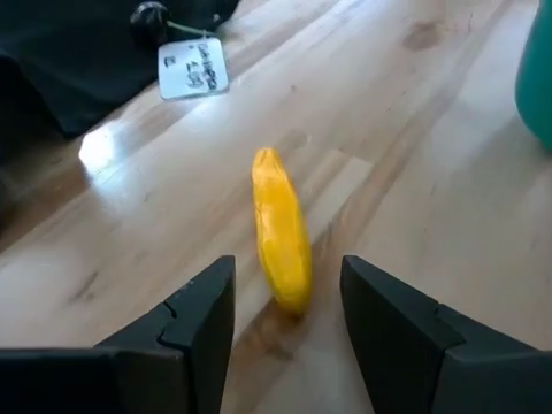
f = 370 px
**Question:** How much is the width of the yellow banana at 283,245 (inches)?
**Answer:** The yellow banana at 283,245: about 0.6 in.

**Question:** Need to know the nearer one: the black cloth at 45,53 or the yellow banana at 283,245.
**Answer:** The yellow banana is closer.

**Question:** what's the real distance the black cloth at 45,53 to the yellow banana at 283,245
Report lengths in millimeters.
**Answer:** Straight line: 182 mm.

